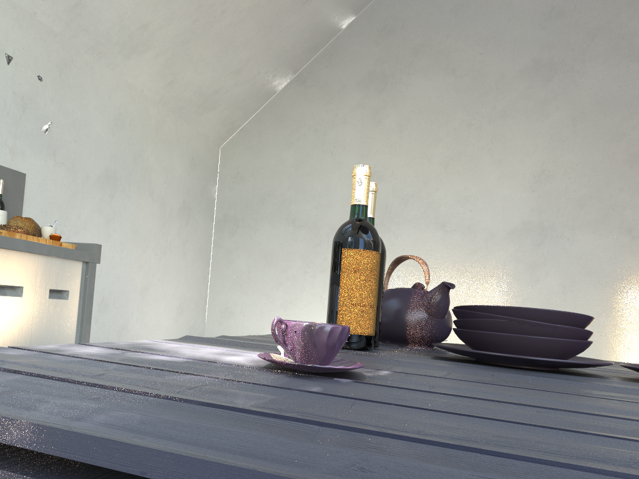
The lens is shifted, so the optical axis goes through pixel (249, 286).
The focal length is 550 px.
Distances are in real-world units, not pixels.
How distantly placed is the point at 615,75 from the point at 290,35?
2504mm

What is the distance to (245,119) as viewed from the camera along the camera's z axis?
5182 millimetres

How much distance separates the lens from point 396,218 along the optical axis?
15.3 ft

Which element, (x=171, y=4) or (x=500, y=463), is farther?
(x=171, y=4)

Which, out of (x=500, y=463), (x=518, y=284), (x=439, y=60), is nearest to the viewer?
(x=500, y=463)

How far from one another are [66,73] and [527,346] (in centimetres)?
320

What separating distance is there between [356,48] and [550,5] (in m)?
1.54

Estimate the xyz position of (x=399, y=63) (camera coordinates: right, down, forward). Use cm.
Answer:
(130, -192, 472)

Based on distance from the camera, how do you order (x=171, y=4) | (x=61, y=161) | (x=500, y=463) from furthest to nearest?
1. (x=171, y=4)
2. (x=61, y=161)
3. (x=500, y=463)

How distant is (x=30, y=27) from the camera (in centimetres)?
304

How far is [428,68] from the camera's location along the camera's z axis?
15.2ft

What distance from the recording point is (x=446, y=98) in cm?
456

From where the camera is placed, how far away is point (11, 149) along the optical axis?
9.74 feet

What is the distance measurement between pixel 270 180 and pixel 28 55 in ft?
8.27

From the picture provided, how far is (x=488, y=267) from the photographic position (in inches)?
172

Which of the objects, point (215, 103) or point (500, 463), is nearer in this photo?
point (500, 463)

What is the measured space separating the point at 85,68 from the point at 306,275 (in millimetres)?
2471

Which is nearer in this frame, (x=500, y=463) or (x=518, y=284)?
(x=500, y=463)

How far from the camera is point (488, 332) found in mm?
922

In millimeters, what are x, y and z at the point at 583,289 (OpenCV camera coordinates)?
(2490, 27, 4105)

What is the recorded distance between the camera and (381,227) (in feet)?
15.4

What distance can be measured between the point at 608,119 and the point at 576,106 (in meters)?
0.24

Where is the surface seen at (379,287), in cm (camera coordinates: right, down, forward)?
(26, 0, 111)
